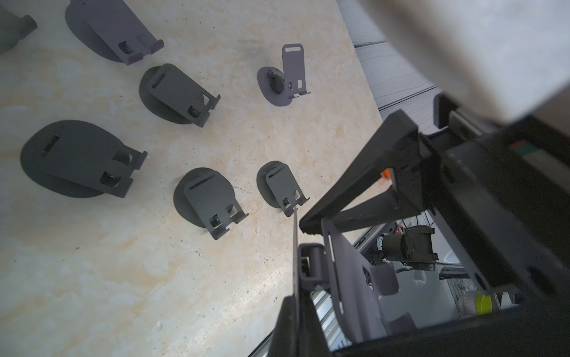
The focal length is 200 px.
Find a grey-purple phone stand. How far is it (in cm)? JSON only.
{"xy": [274, 84], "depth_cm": 41.7}
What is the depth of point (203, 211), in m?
0.28
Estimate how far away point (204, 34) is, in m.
0.35
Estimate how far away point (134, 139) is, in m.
0.26
